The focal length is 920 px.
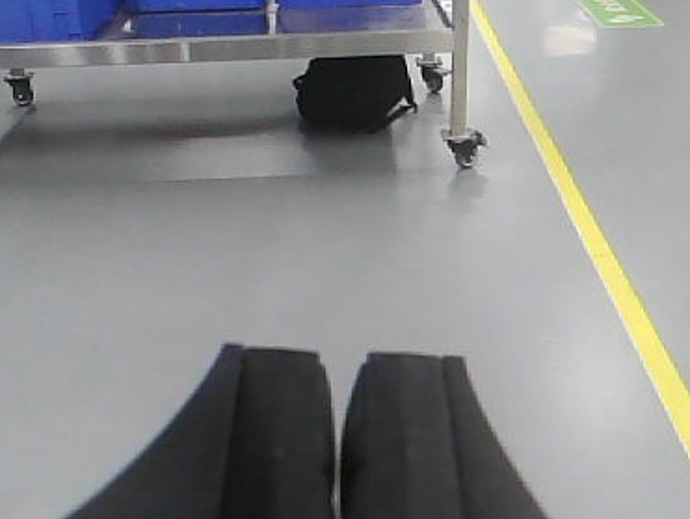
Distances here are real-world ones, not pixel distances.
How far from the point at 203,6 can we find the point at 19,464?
5.189ft

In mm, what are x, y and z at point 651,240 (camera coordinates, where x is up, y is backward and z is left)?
(44, -2126, -701)

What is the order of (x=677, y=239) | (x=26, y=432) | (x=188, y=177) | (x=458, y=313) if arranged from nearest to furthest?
(x=26, y=432) < (x=458, y=313) < (x=677, y=239) < (x=188, y=177)

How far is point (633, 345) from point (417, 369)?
1731mm

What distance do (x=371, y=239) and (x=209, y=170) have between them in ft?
1.964

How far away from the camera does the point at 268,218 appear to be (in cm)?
223.8

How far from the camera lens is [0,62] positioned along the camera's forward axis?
2305 mm

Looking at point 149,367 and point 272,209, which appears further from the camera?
point 272,209

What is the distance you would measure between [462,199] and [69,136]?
1228 millimetres

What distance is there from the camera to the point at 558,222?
2.207 metres

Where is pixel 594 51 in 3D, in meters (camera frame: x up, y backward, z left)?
(0.790, -3.475, -0.944)

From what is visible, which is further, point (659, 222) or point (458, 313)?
point (659, 222)

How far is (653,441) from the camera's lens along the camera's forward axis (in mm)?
1514

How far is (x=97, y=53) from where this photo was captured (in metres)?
2.301

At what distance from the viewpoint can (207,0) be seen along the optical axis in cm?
262.8

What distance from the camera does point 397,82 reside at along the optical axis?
2.759 metres

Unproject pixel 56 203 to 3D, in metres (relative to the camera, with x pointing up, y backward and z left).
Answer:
(0.143, -2.328, 0.735)

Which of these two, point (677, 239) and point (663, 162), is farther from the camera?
point (663, 162)

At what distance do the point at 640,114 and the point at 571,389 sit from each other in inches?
59.31

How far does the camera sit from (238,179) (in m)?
2.450

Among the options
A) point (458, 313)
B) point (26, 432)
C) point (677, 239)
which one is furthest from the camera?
point (677, 239)

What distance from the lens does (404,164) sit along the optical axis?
253.2cm

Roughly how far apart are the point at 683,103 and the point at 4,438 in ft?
7.620
